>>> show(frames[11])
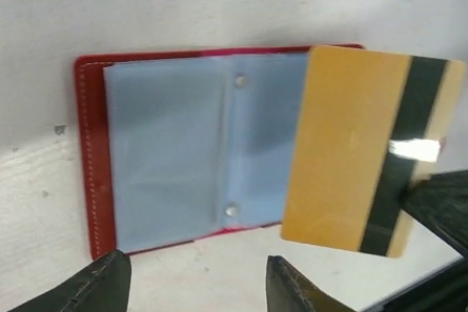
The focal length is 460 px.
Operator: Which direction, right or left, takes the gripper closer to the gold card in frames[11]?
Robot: Right
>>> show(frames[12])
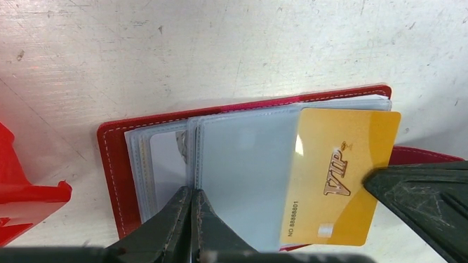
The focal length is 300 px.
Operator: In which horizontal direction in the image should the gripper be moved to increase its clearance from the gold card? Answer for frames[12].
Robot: Left
